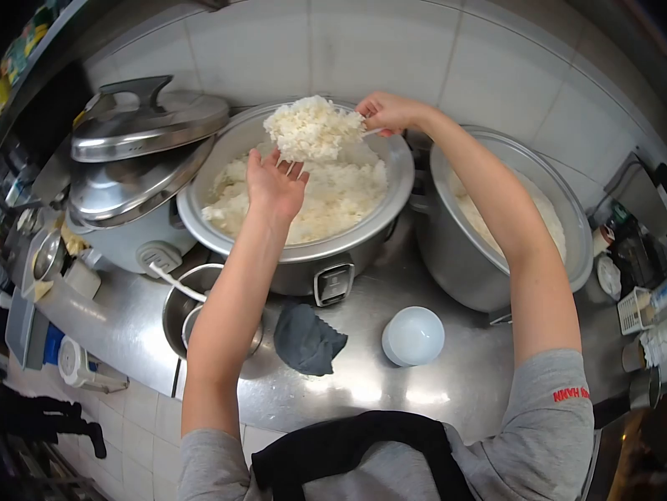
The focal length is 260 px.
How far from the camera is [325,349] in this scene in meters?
0.47

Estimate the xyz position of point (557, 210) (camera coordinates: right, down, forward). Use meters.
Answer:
(0.564, -0.108, 0.457)

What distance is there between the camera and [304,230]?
1.217 ft

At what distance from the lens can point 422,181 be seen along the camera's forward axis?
1.491ft

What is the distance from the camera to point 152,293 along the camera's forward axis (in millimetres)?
555

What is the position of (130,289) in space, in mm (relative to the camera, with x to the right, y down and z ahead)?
(-584, 104, 559)

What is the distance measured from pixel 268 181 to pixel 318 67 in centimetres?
37.7

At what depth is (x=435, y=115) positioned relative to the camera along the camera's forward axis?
26.4cm

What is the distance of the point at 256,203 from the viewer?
27.2 cm

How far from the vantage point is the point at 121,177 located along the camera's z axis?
39.3 centimetres

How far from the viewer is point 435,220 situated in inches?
17.86

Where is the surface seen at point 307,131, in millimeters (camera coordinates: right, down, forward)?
(-31, -143, 283)

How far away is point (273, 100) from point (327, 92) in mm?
146

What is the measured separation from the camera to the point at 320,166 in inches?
20.86

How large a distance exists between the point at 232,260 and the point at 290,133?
16.5 cm

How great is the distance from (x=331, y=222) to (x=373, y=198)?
4.38 inches

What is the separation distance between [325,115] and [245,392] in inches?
20.41

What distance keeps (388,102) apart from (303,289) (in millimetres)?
385

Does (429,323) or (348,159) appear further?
(348,159)
